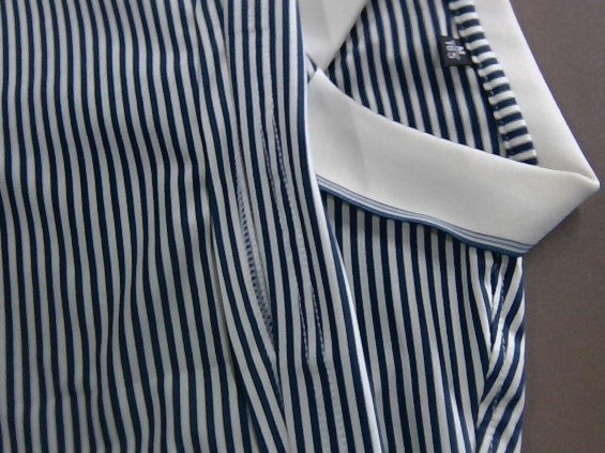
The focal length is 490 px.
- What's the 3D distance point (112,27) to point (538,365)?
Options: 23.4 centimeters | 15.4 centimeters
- 23.4 centimeters
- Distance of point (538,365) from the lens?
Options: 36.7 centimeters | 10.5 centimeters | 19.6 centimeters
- 19.6 centimeters
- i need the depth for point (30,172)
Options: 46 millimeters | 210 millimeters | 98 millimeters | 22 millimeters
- 210 millimeters
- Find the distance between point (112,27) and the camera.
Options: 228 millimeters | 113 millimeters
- 228 millimeters
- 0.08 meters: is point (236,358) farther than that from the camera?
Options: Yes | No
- Yes
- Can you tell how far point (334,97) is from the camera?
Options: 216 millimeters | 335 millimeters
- 216 millimeters
